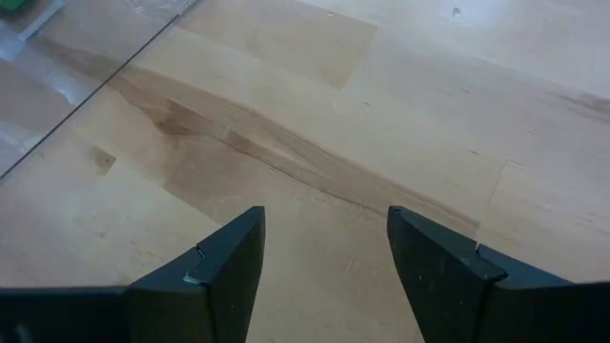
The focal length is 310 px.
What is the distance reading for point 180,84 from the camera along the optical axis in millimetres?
179

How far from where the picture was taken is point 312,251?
0.14m

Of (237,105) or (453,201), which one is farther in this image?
(237,105)

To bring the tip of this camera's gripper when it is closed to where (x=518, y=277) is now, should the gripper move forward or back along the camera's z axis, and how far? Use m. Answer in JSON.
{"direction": "back", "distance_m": 0.050}

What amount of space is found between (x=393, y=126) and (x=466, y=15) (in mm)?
73

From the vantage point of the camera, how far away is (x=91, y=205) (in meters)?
0.17

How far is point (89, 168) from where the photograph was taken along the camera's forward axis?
0.17m

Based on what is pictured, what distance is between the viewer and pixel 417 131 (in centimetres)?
14.5

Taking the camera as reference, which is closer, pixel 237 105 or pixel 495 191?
pixel 495 191

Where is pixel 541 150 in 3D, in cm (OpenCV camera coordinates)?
(10.3, -0.9, 13.2)

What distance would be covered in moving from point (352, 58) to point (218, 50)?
7.9 cm

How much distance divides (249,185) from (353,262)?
61 millimetres

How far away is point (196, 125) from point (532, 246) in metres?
0.17

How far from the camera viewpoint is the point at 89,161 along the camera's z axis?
175mm

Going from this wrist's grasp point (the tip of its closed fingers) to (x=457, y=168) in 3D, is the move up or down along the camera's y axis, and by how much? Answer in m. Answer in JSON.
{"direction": "up", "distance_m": 0.020}

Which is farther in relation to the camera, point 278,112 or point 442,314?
point 278,112

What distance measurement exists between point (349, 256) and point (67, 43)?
22.9 centimetres

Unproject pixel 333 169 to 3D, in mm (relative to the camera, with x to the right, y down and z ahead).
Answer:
(14, -1, 147)

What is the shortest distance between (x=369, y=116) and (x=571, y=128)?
0.283ft

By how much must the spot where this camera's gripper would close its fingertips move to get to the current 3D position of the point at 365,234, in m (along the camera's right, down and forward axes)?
(0.016, 0.009, 0.026)

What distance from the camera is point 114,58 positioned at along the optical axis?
0.20 meters

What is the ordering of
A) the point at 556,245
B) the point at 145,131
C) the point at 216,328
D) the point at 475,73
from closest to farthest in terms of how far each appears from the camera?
the point at 216,328 → the point at 556,245 → the point at 475,73 → the point at 145,131

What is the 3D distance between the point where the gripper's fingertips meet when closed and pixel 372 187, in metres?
0.04

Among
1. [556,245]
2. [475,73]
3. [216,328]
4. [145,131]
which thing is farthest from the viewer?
[145,131]

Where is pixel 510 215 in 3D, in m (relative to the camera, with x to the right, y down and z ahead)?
(0.085, 0.019, 0.127)

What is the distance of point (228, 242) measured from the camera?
7.7 cm

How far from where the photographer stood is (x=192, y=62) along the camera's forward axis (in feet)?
0.60
